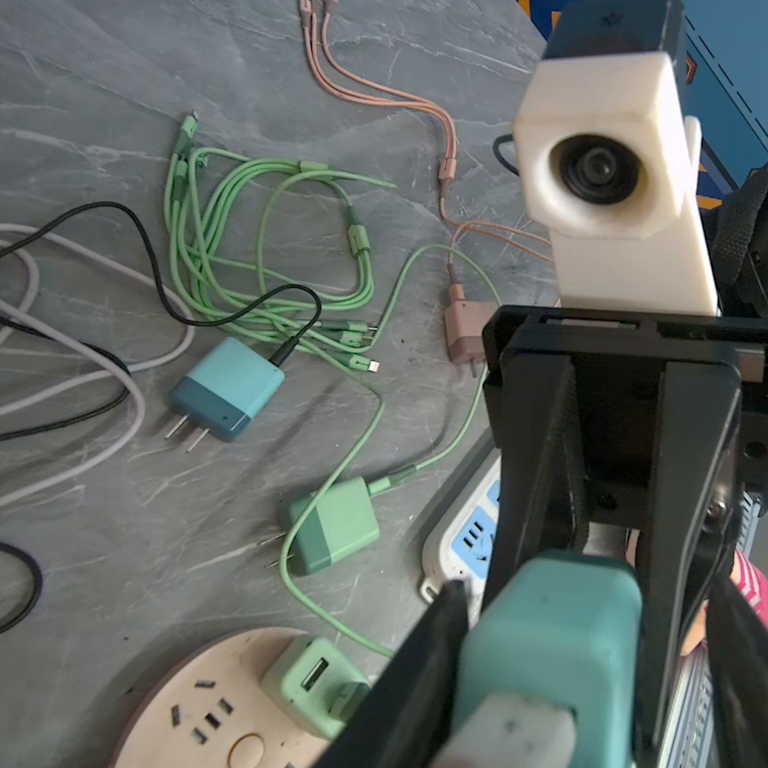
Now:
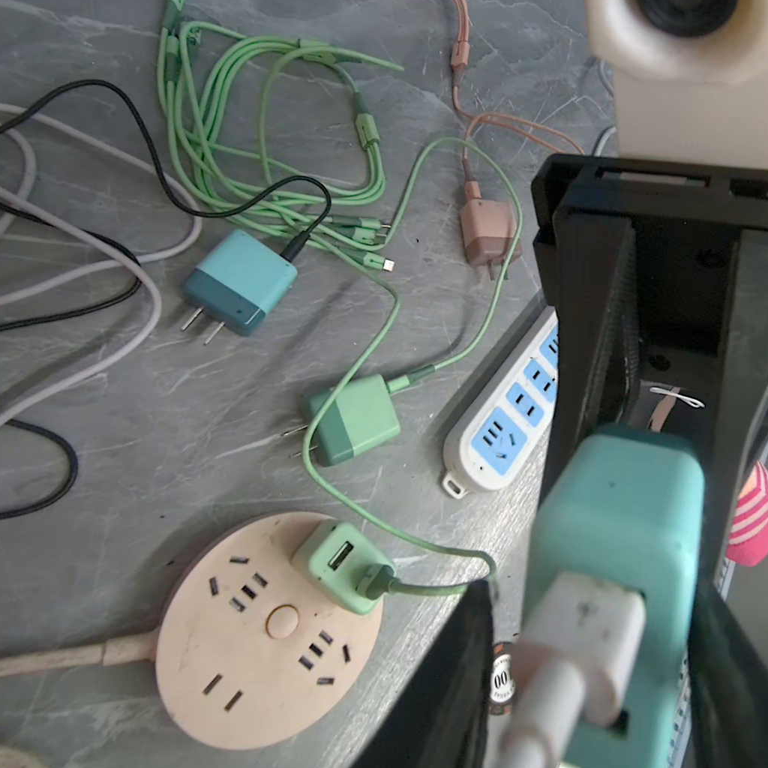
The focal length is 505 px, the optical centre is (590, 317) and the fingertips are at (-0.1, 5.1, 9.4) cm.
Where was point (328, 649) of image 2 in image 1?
out of view
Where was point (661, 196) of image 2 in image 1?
[597, 337]
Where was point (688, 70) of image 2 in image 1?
[606, 228]
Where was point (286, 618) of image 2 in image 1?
[251, 749]
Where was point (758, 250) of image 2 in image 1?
[682, 381]
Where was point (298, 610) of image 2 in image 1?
[264, 739]
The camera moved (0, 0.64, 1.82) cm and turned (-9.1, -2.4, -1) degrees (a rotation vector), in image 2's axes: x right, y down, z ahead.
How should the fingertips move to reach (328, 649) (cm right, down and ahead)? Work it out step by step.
Match in image 1: out of view, so can't triangulate
Depth by eye ≈ 26.9 cm
Right of the camera ≈ -13.9 cm
Down from the camera ≈ 16.5 cm
Offset = (right, down, depth) - fingertips = (-13.9, 16.5, 26.9) - (-0.1, 5.1, 9.4) = (-13.8, 11.4, 17.5) cm
Between the fingers? no
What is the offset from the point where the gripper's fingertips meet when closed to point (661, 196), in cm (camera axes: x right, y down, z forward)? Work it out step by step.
Match in image 1: (597, 337)
Lens distortion: small, but non-square pixels can throw off triangulation
Depth by eye ≈ 13.5 cm
Right of the camera ≈ 1.9 cm
Down from the camera ≈ -3.0 cm
Offset = (right, down, depth) - fingertips = (1.9, -3.0, 13.5) - (-0.1, 5.1, 9.4) = (2.0, -8.1, 4.1) cm
Between the fingers? no
